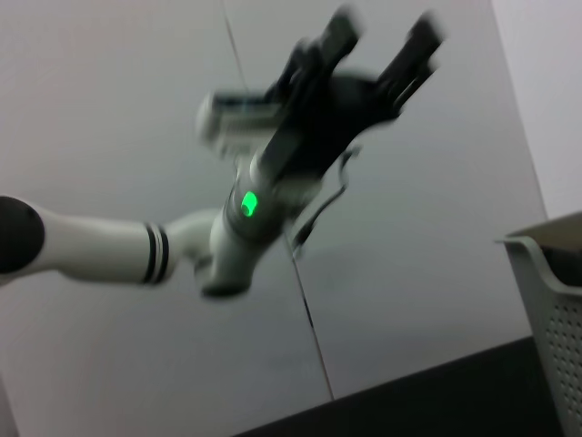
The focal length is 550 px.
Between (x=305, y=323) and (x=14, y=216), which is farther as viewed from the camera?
(x=305, y=323)

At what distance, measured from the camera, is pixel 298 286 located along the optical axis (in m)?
0.737

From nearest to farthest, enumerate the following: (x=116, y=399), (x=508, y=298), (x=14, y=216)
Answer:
(x=14, y=216)
(x=116, y=399)
(x=508, y=298)

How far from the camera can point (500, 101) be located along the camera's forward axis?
32.37 inches

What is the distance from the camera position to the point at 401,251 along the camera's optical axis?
0.774 m

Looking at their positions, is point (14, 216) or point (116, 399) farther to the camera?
point (116, 399)

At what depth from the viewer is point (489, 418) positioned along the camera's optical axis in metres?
0.627

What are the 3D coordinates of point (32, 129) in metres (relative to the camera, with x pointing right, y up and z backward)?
(-0.324, 0.110, -0.681)

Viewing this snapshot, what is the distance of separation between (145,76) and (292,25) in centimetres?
20.9

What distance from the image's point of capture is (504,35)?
32.75 inches

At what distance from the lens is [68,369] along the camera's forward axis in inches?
26.28

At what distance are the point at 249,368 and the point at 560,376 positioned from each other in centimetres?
40.6

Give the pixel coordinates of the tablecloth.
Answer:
(436, 401)

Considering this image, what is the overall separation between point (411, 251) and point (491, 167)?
17.7 centimetres

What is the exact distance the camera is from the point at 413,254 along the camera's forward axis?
0.778 m

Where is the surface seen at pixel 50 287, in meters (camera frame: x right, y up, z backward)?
(-0.297, -0.081, -0.670)

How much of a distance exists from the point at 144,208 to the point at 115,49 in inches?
8.12

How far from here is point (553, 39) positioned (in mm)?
742
